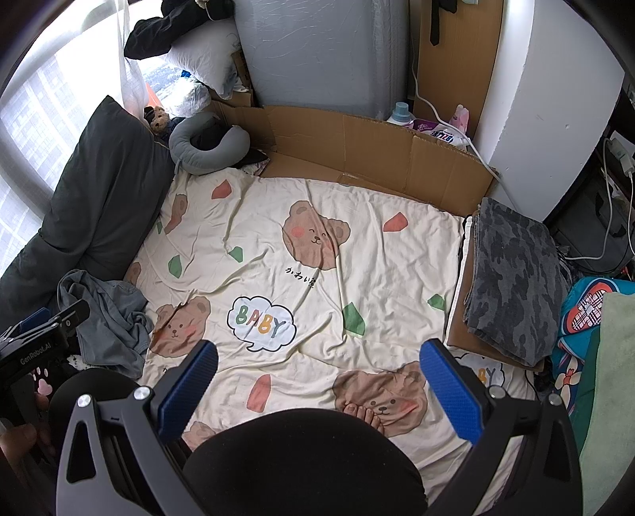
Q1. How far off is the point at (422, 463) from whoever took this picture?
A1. 36.9 cm

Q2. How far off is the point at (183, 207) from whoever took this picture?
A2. 73.8 cm

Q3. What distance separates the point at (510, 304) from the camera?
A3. 36.7 cm

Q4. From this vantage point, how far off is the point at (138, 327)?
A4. 57.5 cm

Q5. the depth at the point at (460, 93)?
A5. 55.9 cm

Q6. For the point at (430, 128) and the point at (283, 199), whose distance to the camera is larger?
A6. the point at (283, 199)

